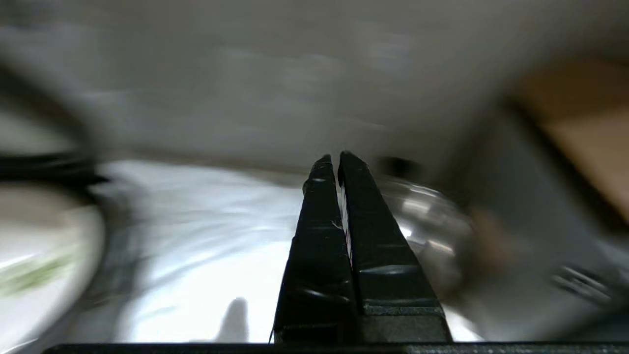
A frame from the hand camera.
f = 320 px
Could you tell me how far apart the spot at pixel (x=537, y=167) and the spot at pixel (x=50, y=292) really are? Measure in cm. Approximately 70.2 cm
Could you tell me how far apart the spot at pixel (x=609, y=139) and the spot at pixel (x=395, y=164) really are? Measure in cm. Approximately 33.3 cm
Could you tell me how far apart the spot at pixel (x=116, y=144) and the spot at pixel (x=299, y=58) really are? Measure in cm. Approximately 40.3 cm
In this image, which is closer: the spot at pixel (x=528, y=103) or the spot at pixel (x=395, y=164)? The spot at pixel (x=528, y=103)
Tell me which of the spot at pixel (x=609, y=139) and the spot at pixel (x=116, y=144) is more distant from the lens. The spot at pixel (x=116, y=144)
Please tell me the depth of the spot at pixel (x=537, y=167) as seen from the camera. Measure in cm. Approximately 46.0 cm
